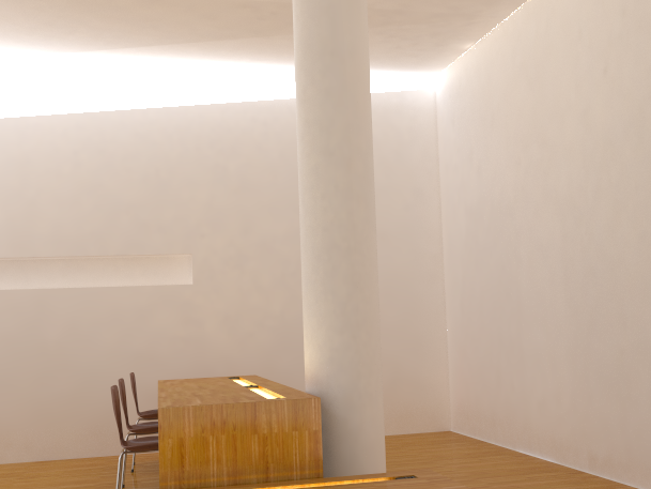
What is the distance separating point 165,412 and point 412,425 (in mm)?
4258

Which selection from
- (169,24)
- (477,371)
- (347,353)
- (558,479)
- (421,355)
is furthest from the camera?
(421,355)

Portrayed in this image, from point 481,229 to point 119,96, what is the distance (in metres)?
3.33

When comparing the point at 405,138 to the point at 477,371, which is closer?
the point at 477,371

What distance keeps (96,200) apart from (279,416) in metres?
4.11

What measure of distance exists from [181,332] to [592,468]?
12.6 ft

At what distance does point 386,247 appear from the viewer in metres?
8.50

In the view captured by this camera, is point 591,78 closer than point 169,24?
Yes

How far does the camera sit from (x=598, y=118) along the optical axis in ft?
17.9

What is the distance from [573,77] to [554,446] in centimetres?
241

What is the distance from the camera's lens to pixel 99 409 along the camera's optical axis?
7.95 m

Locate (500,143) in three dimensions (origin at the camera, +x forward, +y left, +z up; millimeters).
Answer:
(7065, -1322, 759)

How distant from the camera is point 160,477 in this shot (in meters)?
4.45

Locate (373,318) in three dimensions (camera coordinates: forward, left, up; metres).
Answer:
(5.18, -0.26, -0.40)

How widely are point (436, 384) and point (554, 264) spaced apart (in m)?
2.63

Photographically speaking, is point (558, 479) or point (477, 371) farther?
point (477, 371)

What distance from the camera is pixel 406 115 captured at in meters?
8.65

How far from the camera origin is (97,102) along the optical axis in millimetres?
8317

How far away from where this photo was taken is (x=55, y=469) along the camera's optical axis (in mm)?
7285

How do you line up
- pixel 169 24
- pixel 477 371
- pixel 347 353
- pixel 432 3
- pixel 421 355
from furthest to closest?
pixel 421 355, pixel 477 371, pixel 169 24, pixel 432 3, pixel 347 353

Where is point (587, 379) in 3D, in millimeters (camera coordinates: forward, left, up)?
(5664, -1595, -822)

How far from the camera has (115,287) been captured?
808 centimetres

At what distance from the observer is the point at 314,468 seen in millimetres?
4567
